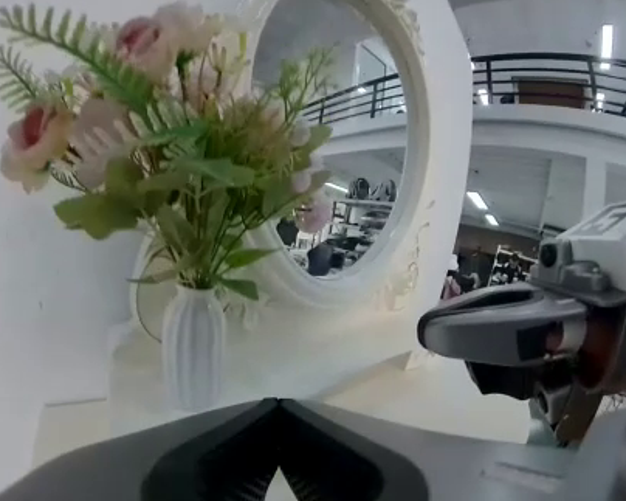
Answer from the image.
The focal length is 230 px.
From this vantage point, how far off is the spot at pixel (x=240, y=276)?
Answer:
298 mm
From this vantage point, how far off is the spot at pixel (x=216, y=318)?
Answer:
180 mm
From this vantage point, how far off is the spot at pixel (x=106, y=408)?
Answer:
200 mm
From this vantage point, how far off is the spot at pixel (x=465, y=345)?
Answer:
123 mm
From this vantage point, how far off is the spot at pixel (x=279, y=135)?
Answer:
161 mm
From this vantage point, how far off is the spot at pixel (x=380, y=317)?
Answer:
567 mm
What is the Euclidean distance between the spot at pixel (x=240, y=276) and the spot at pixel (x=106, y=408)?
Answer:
280 mm
